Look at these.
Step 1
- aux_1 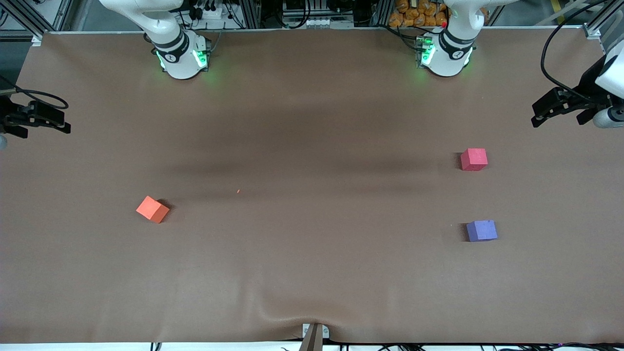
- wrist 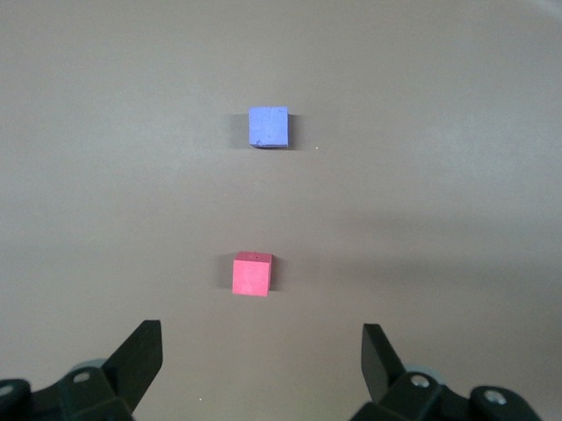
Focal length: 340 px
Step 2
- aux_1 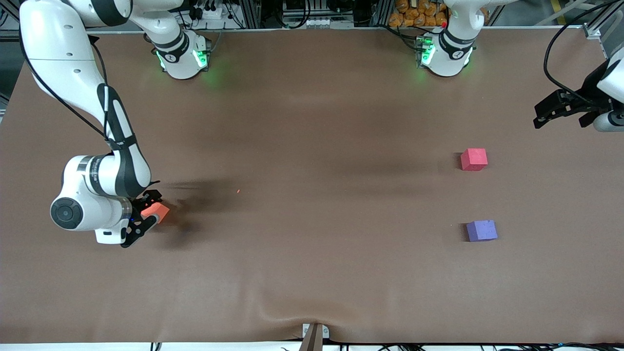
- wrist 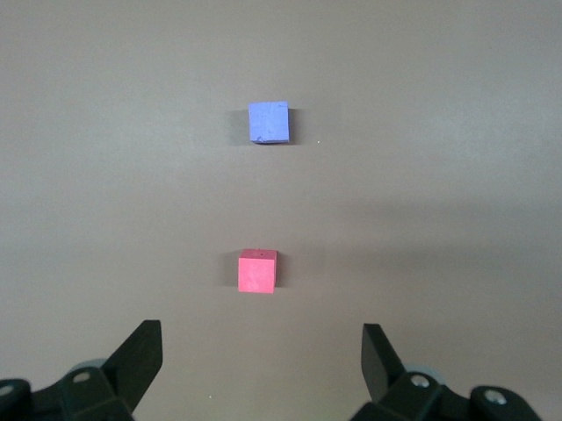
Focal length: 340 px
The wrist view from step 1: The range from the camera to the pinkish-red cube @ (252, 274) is 568 mm.
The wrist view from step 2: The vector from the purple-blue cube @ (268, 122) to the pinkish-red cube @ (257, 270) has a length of 240 mm.
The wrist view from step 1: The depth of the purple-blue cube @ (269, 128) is 539 mm.
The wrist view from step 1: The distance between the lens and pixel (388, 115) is 586 mm.
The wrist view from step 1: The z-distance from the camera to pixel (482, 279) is 617 mm.
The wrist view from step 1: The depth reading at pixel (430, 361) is 639 mm.
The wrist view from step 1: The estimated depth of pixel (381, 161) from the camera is 596 mm.
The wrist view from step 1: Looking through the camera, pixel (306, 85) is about 583 mm away.
